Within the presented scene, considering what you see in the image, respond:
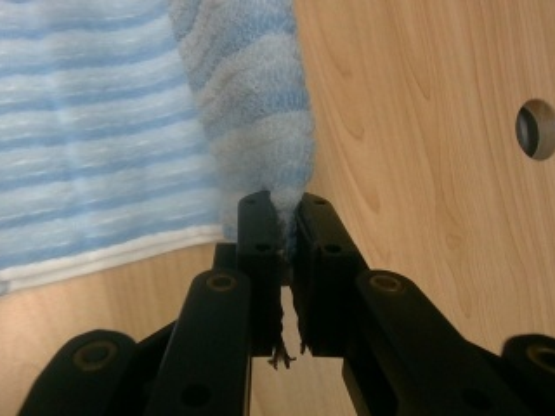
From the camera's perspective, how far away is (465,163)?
29.3cm

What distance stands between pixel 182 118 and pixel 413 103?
16.4 cm

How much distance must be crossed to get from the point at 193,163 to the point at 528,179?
0.268 m

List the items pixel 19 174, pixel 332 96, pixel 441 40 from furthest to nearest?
pixel 441 40 → pixel 332 96 → pixel 19 174

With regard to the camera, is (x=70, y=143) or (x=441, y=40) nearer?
(x=70, y=143)

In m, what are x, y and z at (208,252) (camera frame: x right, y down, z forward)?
(-0.040, 0.026, 0.218)

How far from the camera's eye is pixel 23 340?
7.14 inches

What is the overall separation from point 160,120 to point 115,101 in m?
0.026

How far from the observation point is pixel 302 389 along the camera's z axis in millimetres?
242

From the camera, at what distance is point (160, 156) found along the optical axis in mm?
208

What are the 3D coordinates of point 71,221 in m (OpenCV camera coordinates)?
(-0.109, 0.007, 0.191)

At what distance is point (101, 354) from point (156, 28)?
197mm

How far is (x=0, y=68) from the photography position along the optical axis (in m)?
0.178

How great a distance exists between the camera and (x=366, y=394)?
0.070 metres

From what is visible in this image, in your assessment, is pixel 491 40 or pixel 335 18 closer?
pixel 335 18

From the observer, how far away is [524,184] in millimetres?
316

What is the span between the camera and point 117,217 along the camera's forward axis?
0.199 metres

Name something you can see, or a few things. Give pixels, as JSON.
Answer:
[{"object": "towel", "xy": [250, 96]}]
